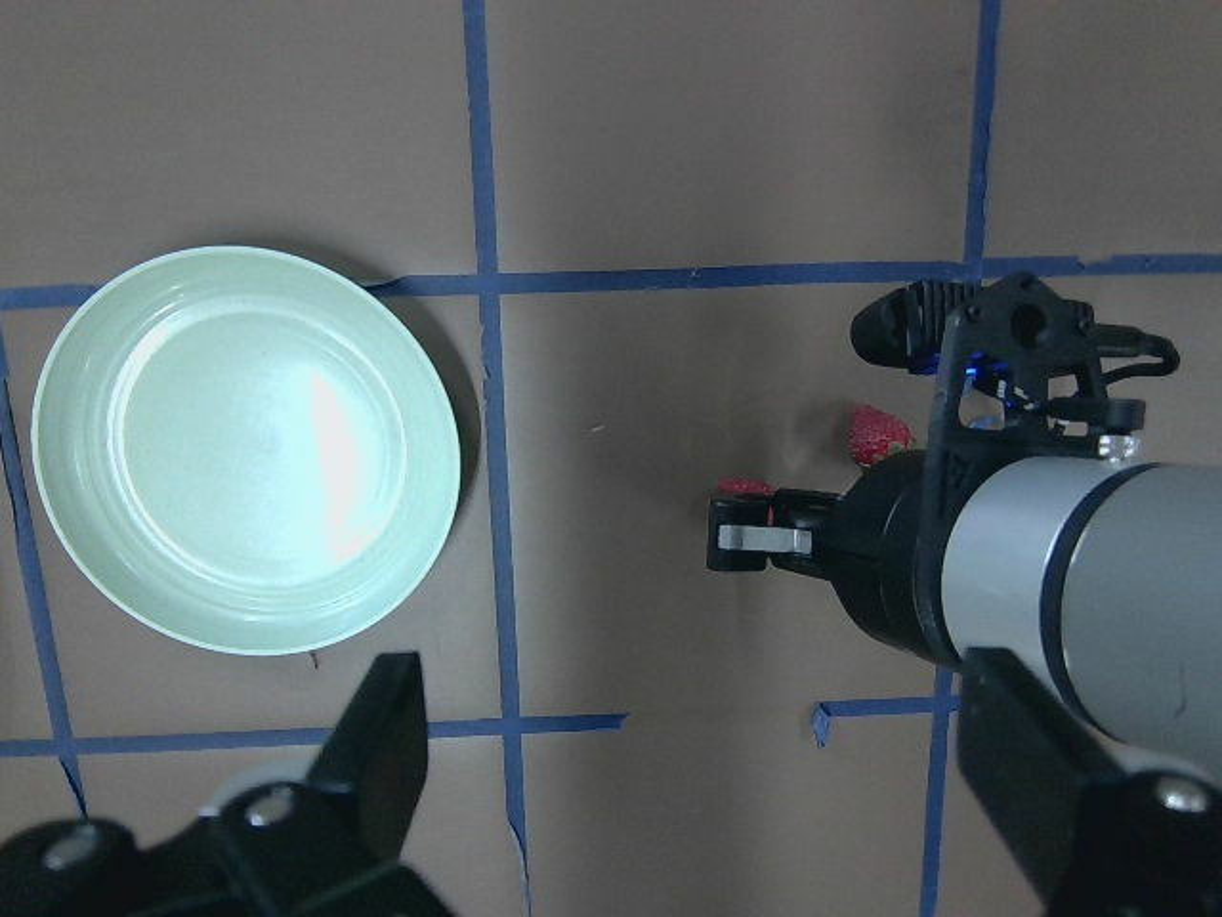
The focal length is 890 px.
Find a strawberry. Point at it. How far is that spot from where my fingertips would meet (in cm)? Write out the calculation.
Where the fingertips would meet: pixel (690, 672), depth ~ 15.9 cm
Strawberry: pixel (881, 434), depth ~ 43.0 cm
Forward = object depth - fingertip depth = 43.0 - 15.9 = 27.1 cm
Right of the fingertips ~ 11.1 cm
Down from the fingertips ~ -4.9 cm
Total distance = sqrt(forward**2 + right**2 + down**2) = sqrt(27.1**2 + 11.1**2 + (-4.9)**2) = 29.7 cm
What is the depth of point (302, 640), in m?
0.446
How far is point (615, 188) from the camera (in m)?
0.423
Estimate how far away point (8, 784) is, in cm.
47.9
